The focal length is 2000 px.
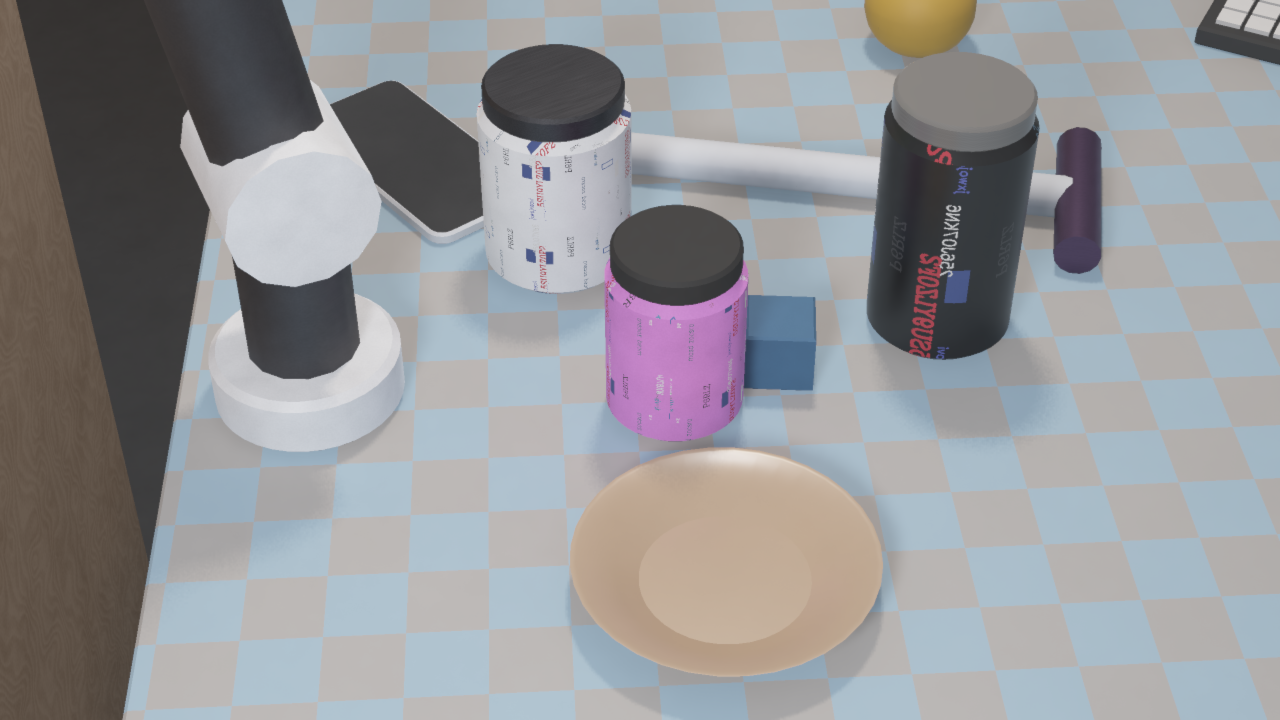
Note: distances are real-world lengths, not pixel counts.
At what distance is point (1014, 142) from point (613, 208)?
22.7 centimetres

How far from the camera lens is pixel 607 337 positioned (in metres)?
1.021

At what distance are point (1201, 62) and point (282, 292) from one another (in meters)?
0.655

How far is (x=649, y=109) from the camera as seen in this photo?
127.3 cm

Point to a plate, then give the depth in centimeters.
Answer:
(726, 561), 97.2 centimeters

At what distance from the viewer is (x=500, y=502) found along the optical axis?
1008 millimetres

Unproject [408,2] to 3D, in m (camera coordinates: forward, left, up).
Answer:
(1.371, 0.159, 0.245)

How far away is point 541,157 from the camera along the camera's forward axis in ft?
3.492

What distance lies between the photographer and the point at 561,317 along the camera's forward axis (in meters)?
1.118

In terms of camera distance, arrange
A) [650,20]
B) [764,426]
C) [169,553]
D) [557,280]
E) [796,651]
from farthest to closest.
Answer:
1. [650,20]
2. [557,280]
3. [764,426]
4. [169,553]
5. [796,651]

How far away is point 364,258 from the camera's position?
1.158m

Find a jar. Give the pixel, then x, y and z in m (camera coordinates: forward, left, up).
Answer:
(675, 322), at (0.981, -0.017, 0.018)

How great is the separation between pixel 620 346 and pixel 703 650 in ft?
0.555

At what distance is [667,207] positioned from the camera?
101.6 cm

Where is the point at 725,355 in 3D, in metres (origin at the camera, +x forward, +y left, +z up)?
(1.008, -0.043, 0.002)

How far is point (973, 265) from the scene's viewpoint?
3.414 ft

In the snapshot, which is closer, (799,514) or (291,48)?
(291,48)

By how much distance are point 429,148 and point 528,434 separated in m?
0.257

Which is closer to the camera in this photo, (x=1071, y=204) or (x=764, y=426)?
(x=764, y=426)
